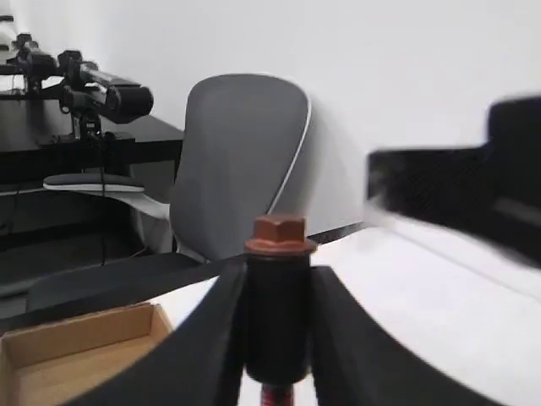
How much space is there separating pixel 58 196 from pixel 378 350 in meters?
2.804

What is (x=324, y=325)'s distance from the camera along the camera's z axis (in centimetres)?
9.1

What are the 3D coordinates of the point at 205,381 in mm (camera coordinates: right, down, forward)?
(-10, 30, 64)

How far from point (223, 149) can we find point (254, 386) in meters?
0.694

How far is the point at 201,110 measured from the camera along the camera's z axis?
113.0cm

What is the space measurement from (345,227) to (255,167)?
9.85 inches

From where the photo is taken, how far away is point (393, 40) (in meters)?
0.742

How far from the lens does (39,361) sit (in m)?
0.411

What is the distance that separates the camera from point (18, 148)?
1.130 metres

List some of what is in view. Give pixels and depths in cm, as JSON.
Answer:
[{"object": "grey office chair", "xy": [241, 145], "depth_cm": 98.1}, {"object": "plain white wall", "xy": [405, 59], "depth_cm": 72.8}, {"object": "cardboard box", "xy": [79, 328], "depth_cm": 42.8}]

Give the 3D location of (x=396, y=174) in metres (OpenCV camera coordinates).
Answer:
(0.044, -0.004, 0.145)

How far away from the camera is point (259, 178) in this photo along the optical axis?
91.4cm

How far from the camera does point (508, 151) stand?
0.142 m

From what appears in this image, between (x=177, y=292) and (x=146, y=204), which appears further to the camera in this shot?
(x=146, y=204)

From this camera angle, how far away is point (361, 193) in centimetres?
84.9

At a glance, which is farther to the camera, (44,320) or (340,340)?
(44,320)

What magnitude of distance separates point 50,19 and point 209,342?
3.126 meters

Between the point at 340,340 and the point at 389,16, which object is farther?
the point at 389,16
